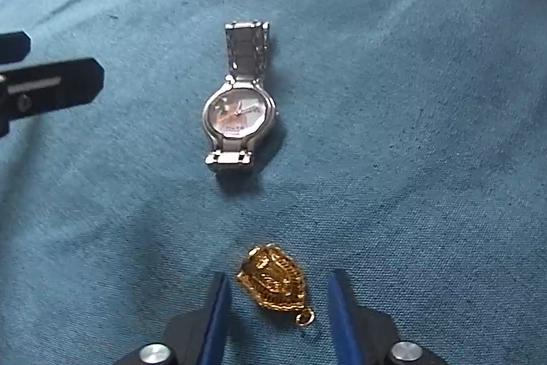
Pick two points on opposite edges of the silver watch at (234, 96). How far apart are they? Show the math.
Actual size ≈ 2.6 cm
Edge pixels: (209, 97), (270, 95)
Size in the image = sqrt((270 - 209)^2 + (97 - 95)^2) = 61 px
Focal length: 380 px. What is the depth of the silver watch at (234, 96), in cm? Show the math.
Depth = focal length * actual size / size in the image = 380 * 2.6 / 61 = 16.2 cm
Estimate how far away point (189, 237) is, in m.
0.14
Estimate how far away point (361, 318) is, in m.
0.09
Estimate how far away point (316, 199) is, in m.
0.14
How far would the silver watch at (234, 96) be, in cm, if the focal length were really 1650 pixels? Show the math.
Depth = focal length * actual size / size in the image = 1650 * 2.6 / 61 = 70.3 cm
